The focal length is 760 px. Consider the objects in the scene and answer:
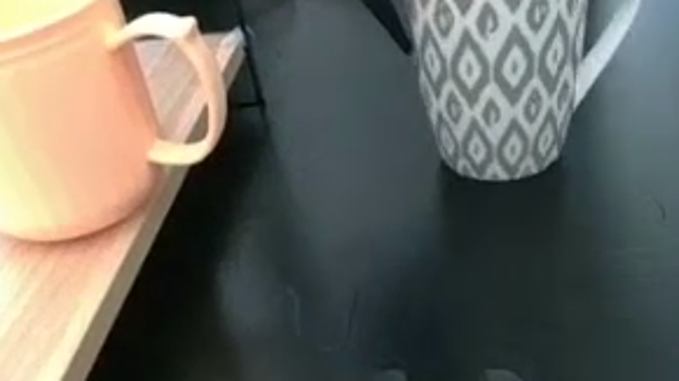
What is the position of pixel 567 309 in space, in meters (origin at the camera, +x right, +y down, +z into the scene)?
(0.092, 0.048, 0.300)

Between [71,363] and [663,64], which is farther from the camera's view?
[663,64]

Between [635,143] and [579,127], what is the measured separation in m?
0.033

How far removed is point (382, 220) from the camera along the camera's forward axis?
1.215 ft

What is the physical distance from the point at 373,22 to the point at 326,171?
0.197 m

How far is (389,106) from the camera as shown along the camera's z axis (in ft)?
1.524

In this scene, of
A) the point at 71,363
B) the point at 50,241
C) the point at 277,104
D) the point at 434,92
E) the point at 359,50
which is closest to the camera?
the point at 71,363

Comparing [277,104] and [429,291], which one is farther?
[277,104]

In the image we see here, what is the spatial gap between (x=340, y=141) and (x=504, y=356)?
19.0cm

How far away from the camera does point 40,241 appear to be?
1.052ft

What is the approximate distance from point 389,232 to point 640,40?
24.0cm

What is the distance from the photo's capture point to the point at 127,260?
1.005 ft

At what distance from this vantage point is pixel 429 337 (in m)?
0.299

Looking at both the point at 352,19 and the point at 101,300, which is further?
the point at 352,19

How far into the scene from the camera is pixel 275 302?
0.332m

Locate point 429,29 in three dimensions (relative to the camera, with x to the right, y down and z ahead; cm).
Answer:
(3.9, -6.9, 33.7)

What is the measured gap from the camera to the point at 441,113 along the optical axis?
0.365 meters

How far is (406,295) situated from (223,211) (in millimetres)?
121

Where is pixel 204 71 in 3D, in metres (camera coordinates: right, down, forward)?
(-0.050, -0.043, 0.292)

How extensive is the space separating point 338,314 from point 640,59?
271 mm

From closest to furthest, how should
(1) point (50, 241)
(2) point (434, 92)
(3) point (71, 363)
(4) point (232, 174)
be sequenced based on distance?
(3) point (71, 363), (1) point (50, 241), (2) point (434, 92), (4) point (232, 174)

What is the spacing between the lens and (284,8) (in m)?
0.626

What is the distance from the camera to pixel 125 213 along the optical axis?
1.038 feet
